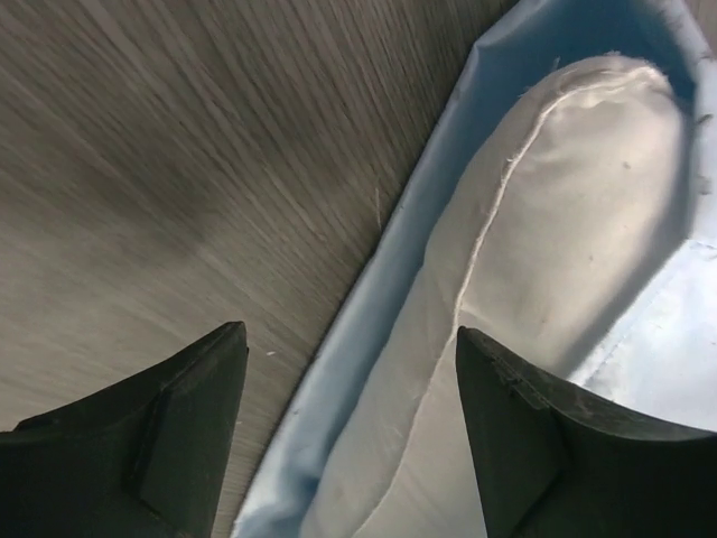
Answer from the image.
Prompt: How far in front of the tool tip does the white pillow near <560, 230> sit along the gripper's axis, ignoring sideways offset (mm)?
Response: About 19 millimetres.

Prompt: Lateral offset direction of the white pillow near <560, 230> relative to the TCP: left or right?
Response: Right.

